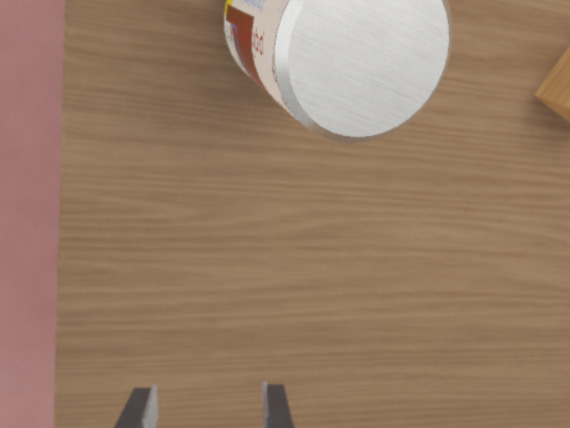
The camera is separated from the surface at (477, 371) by 48.1 cm.
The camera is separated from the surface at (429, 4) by 21.7 cm.
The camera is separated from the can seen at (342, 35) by 21.2 cm.
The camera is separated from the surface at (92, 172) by 31.8 cm.
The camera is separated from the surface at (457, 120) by 37.2 cm.
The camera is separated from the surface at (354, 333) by 42.5 cm.
